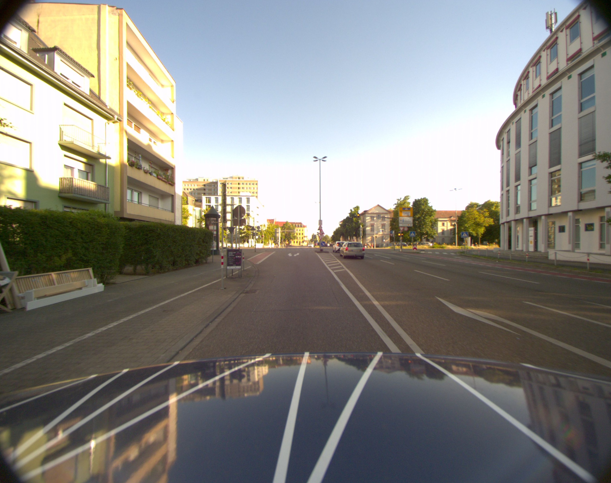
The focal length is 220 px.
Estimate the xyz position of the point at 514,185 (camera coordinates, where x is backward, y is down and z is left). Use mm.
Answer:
(-24632, -6404, -23931)

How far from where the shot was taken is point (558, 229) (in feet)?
66.9

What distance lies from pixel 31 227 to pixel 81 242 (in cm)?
124

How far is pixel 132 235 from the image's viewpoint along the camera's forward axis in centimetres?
945

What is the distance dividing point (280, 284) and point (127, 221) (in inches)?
612

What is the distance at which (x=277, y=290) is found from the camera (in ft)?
24.9

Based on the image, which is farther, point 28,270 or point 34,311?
point 28,270

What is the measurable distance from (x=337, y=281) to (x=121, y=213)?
16.6m

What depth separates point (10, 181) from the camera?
1042 cm

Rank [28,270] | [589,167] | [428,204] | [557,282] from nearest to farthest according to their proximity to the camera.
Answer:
[28,270]
[557,282]
[589,167]
[428,204]

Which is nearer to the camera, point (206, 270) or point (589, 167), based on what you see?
point (206, 270)

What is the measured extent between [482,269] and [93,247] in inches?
698

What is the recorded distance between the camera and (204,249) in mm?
14701

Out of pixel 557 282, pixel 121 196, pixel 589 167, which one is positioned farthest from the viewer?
pixel 589 167

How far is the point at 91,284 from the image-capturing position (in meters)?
6.53

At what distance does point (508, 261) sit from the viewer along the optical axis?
58.3 feet

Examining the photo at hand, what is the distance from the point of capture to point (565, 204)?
60.0 feet

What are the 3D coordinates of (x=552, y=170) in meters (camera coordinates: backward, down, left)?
(-19.58, -6.41, -22.50)

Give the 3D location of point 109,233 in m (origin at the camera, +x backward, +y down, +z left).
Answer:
(-7.28, -0.25, 6.54)

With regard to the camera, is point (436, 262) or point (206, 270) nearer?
point (206, 270)

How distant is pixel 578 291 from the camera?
22.5 ft

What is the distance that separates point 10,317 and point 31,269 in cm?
119

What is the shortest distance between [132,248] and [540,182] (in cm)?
3271
